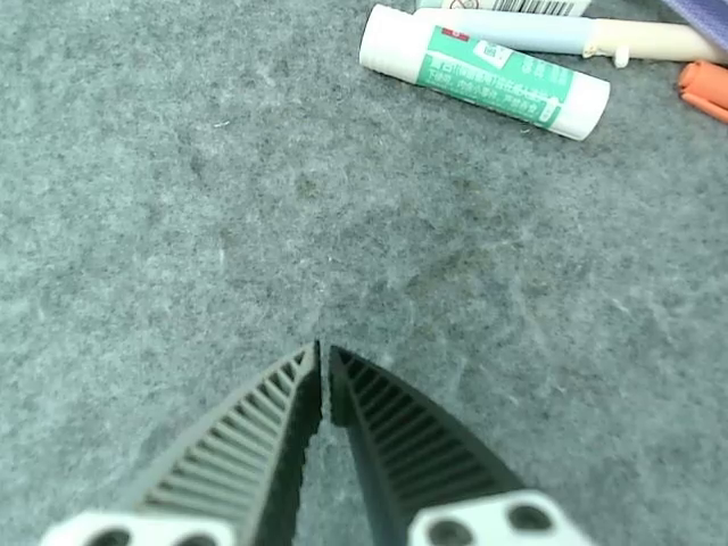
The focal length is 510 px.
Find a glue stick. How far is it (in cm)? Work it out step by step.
Position in the image: (482, 71)
Endpoints: (364, 33), (601, 114)
Size in the image = √((601 − 364)² + (114 − 33)²) = 250 px
Physical size ≈ 8.1 cm
Depth = focal length × physical size / size in the image = 510 × 8.1 / 250 = 16.5 cm
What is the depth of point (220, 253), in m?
0.159
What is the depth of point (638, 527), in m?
0.145
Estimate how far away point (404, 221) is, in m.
0.166
